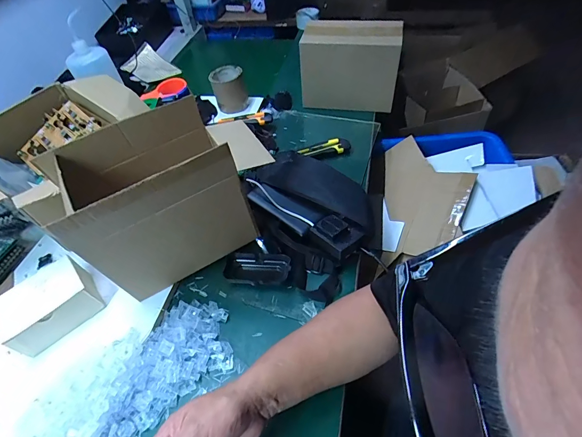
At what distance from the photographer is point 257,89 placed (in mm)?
1287

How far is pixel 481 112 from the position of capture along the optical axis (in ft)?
3.62

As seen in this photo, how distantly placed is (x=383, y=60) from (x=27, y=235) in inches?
34.29

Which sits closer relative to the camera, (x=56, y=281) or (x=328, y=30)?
(x=56, y=281)

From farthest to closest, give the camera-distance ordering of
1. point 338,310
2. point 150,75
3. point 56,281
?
point 150,75 > point 56,281 > point 338,310

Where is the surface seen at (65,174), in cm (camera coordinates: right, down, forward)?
(-30.5, -6.0, 45.4)

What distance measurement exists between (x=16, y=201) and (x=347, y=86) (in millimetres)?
817

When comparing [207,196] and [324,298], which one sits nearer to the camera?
[207,196]

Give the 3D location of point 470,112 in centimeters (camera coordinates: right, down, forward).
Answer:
(58.0, -34.4, 108.4)

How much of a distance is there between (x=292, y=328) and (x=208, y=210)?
21.9 centimetres

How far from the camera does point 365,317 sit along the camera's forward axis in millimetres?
442

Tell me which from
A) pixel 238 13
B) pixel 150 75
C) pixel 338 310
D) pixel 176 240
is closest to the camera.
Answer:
pixel 338 310

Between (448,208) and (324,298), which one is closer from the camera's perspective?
(324,298)

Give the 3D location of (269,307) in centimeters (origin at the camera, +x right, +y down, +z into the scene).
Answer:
(-3.4, 14.1, 53.4)

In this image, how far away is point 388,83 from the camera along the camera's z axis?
95.0 centimetres

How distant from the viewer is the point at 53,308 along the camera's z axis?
494mm

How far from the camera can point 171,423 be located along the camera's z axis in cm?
34.6

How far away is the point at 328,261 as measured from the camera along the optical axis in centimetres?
55.8

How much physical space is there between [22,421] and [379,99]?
42.14 inches

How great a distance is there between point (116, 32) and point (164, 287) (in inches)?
40.79

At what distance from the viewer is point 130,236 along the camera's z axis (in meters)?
0.44

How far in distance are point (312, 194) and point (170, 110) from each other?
0.27m

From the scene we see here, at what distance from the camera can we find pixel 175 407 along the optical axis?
1.485ft
